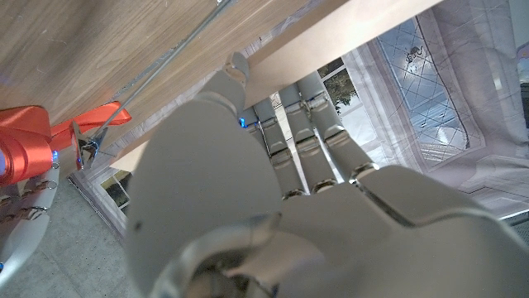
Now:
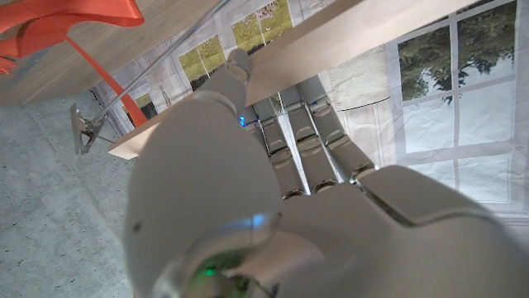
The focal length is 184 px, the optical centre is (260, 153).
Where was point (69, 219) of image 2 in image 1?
out of view
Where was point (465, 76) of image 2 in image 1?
[339, 108]
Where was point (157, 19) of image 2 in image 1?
[136, 112]
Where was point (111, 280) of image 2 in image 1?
out of view
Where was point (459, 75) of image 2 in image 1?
[336, 108]
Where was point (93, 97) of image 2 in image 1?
[70, 182]
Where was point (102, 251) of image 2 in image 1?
out of view
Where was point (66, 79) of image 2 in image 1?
hidden
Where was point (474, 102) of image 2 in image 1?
[349, 121]
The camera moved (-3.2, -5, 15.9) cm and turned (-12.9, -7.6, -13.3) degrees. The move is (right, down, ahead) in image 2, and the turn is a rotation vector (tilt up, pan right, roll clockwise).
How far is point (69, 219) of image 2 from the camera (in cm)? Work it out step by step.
Match in image 1: out of view, so can't triangulate
Depth ≈ 67.1 cm
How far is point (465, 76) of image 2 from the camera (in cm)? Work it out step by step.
Match in image 1: (339, 108)
Lens distortion: small, but non-square pixels can throw off triangulation
Depth ≈ 35.8 cm
